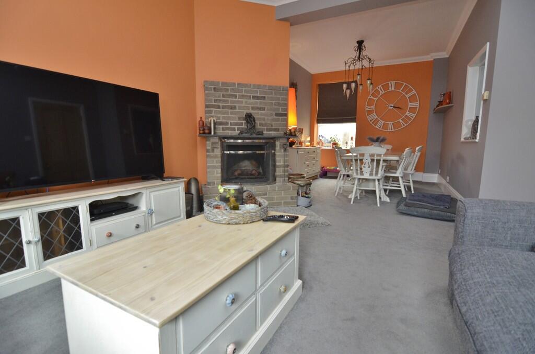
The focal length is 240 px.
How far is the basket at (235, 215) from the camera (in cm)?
141.7
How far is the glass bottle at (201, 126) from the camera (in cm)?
310.0
